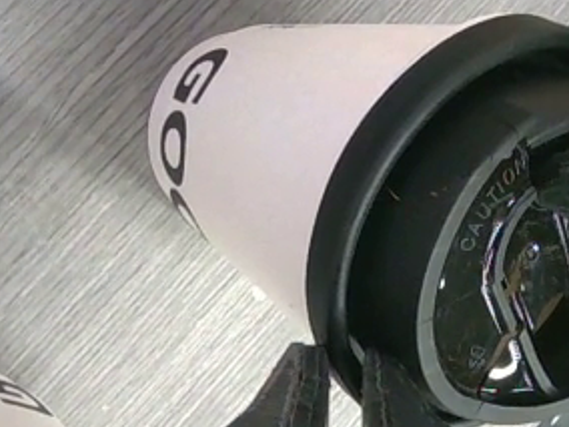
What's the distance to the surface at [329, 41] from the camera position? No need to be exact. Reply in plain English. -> The z-distance from the camera to the surface at [329, 41] is 18 cm.
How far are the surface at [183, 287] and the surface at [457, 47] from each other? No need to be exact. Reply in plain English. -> Straight-line distance, the surface at [183, 287] to the surface at [457, 47]: 14 cm.
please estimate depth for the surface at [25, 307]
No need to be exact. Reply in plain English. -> By my estimate, the surface at [25, 307] is 23 cm from the camera.
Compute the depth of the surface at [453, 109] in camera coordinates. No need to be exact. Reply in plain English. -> The camera is separated from the surface at [453, 109] by 14 cm.
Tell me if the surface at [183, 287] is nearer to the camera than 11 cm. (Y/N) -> N
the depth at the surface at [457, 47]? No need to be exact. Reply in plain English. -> The distance between the camera and the surface at [457, 47] comes out to 14 cm.
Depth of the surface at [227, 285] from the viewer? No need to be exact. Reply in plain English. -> The picture puts the surface at [227, 285] at a depth of 26 cm.
